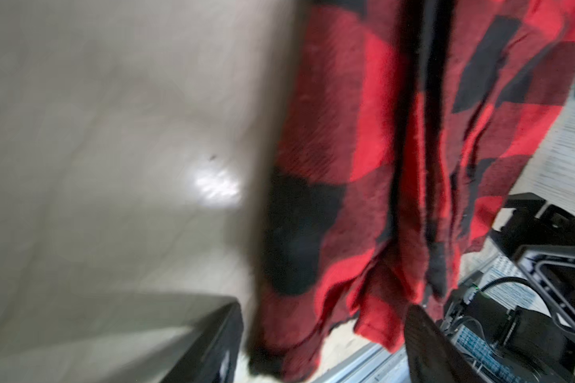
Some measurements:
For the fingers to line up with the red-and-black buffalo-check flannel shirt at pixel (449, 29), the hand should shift 3.9 cm right.
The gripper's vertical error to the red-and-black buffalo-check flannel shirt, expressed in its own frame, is 8.7 cm up.
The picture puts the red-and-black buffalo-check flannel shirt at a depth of 7.9 cm.
